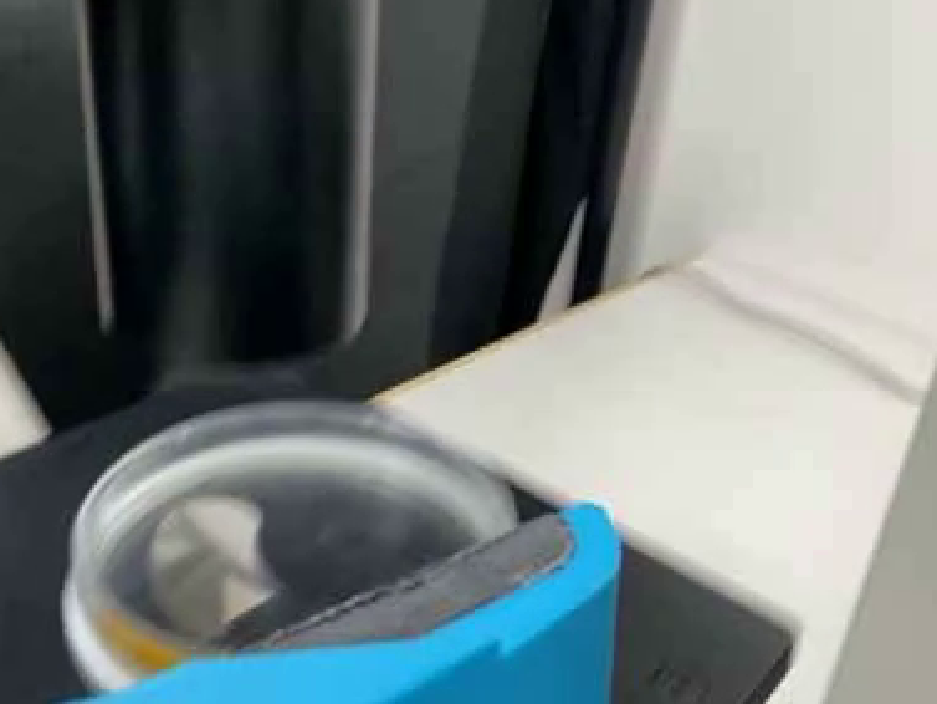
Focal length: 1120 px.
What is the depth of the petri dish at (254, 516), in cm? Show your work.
Physical size ≈ 9.6 cm
Edges: (66, 598), (431, 439)
Apparent size = sqrt((431 - 66)^2 + (598 - 439)^2) = 398 px
Distance from the camera = focal length * physical size / apparent size = 1120 * 9.6 / 398 = 27.0 cm
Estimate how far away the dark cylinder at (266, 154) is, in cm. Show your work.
Physical size ≈ 4.1 cm
Edges: (97, 148), (368, 158)
Apparent size = sqrt((368 - 97)^2 + (158 - 148)^2) = 271 px
Distance from the camera = focal length * physical size / apparent size = 1120 * 4.1 / 271 = 16.9 cm
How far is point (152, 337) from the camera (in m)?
0.186
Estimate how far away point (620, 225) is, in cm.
103.2
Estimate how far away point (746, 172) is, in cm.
97.9
